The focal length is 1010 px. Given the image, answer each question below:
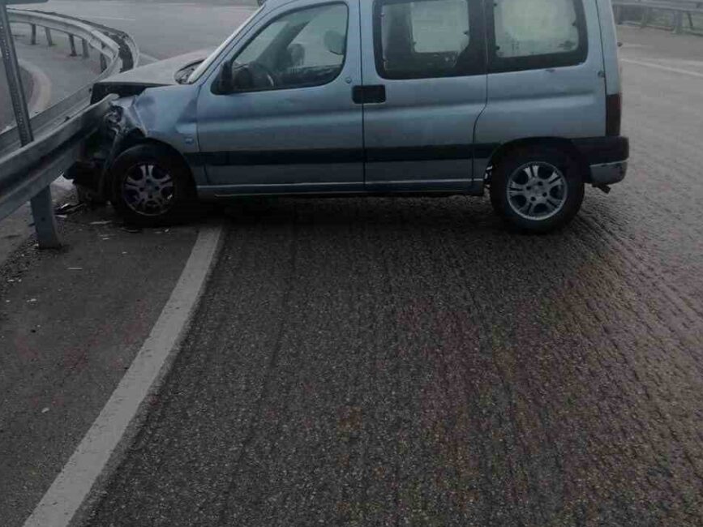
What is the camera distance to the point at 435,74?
7316 mm

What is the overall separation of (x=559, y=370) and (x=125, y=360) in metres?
2.23

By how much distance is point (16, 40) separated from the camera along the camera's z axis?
80.0ft

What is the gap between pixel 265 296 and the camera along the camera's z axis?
6255 mm

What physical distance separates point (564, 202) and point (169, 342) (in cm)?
328

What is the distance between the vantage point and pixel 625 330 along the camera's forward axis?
552cm

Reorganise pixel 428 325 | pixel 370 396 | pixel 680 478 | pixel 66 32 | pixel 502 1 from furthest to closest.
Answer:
1. pixel 66 32
2. pixel 502 1
3. pixel 428 325
4. pixel 370 396
5. pixel 680 478

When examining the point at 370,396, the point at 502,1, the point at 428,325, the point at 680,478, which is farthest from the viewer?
the point at 502,1

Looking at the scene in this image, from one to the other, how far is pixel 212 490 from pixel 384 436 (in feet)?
2.62

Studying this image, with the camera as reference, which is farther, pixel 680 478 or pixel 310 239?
pixel 310 239

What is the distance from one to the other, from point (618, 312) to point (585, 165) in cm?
185

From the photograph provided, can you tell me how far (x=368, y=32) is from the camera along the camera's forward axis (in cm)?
738

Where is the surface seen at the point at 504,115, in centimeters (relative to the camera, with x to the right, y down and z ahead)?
(110, -107, 728)

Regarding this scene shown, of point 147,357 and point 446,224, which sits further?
point 446,224

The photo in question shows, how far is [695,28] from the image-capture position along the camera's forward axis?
24.0 m

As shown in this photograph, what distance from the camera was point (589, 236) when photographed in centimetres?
738

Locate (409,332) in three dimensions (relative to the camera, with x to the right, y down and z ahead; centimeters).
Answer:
(32, 38, 557)

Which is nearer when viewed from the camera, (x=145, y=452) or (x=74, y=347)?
(x=145, y=452)

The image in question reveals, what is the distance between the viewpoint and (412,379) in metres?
4.95

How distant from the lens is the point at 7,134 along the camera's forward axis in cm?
829

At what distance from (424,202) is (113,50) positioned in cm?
797

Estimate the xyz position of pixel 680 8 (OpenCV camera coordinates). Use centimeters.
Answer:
(742, -575, 2273)

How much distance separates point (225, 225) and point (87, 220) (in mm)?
1202
